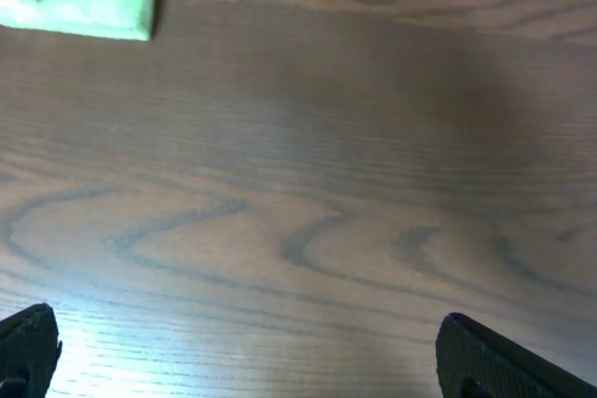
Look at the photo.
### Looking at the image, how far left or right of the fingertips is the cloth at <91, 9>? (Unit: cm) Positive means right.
-13.6

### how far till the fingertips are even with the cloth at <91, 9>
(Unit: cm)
30.7

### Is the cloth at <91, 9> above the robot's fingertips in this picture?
yes

